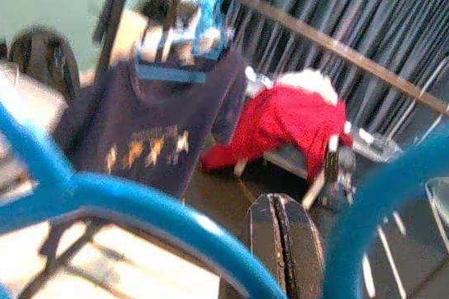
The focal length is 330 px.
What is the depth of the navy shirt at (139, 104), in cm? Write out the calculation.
Physical span ~ 29.4 cm
Edge pixels: (83, 89), (233, 131)
Apparent span = sqrt((233 - 83)**2 + (131 - 89)**2) = 156 px
Distance from the camera = focal length * physical span / apparent span = 330 * 29.4 / 156 = 62.2 cm
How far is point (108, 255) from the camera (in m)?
1.100
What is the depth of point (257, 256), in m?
0.076
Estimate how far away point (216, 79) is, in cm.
63.2
